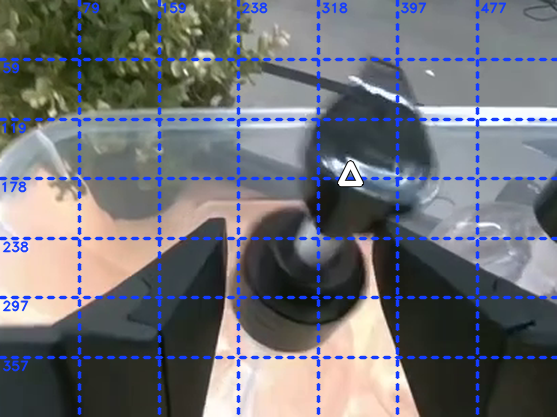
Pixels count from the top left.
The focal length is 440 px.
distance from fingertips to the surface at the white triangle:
25 millimetres
